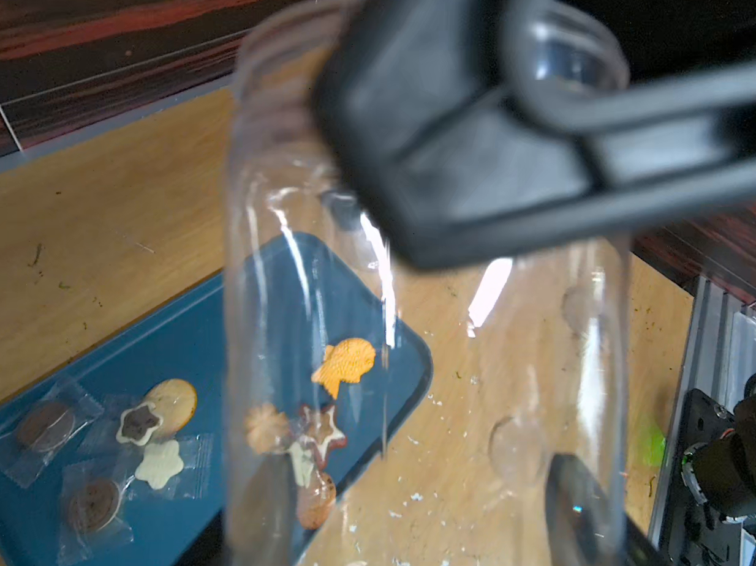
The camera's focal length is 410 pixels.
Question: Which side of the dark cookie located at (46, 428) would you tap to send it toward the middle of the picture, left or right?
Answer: left

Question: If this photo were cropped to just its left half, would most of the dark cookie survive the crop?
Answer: yes

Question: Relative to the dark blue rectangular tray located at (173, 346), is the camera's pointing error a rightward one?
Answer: yes

